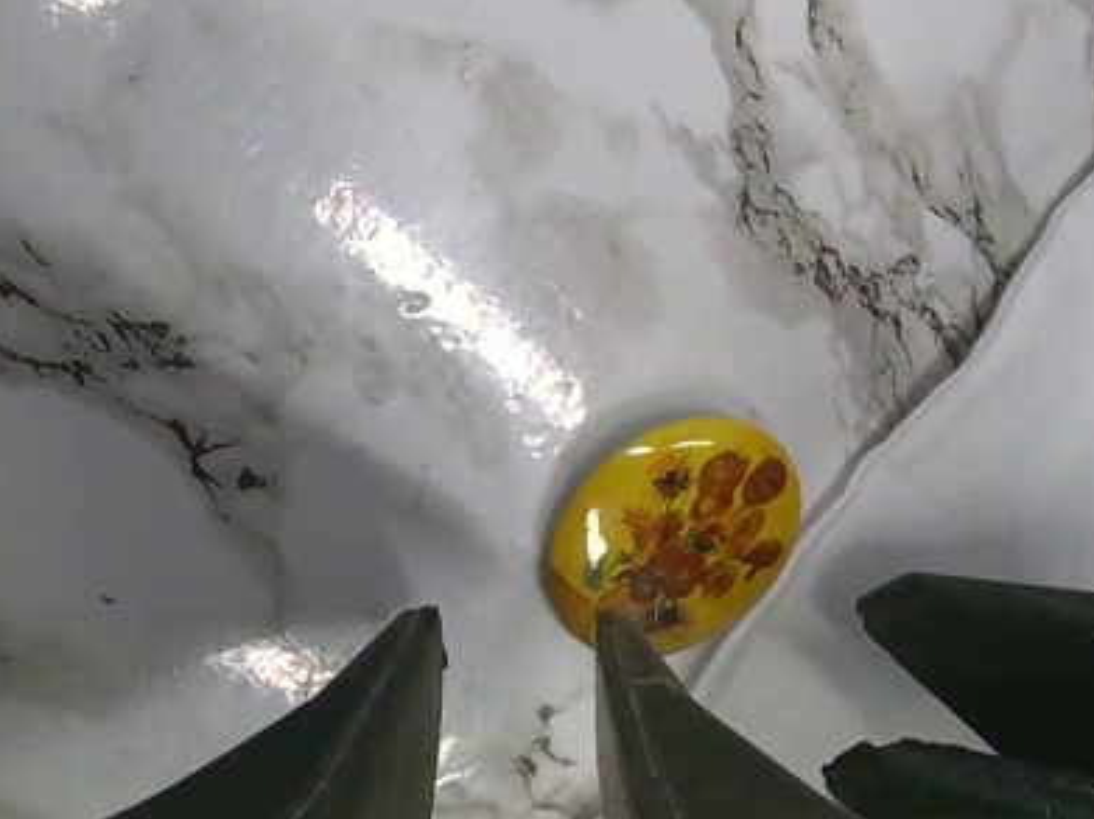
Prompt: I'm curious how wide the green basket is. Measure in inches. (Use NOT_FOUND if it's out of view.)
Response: NOT_FOUND

